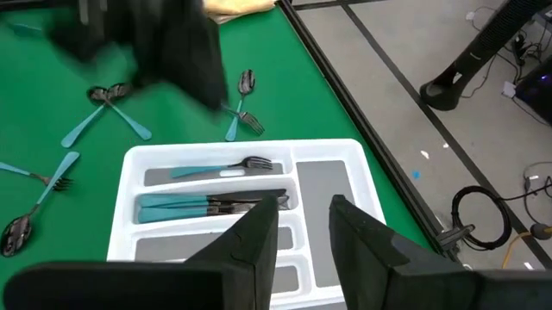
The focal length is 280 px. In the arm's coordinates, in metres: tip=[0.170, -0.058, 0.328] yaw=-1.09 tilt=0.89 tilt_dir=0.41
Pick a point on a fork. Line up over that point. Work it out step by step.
Fork: at (226, 166)
Going straight down, the gripper lands at: (264, 285)
Gap right in the picture ≈ -0.070 m
Gap up in the picture ≈ 0.182 m
Picture right, in the arm's axes = (cos(yaw), sin(yaw)) = (cos(-1.09), sin(-1.09)) = (0.462, -0.887)
Picture up, in the arm's axes = (-sin(yaw), cos(yaw)) = (0.887, 0.462)
Move = gap right × picture right + gap up × picture up = -0.070 × (0.462, -0.887) + 0.182 × (0.887, 0.462) = (0.129, 0.146) m
Target = tip + move = (0.170, -0.058) + (0.129, 0.146) = (0.299, 0.088) m
Length of the move = √(0.129² + 0.146²) = 0.195 m
Already lined up (within 0.02 m)? 0.195 ≥ 0.02, so no
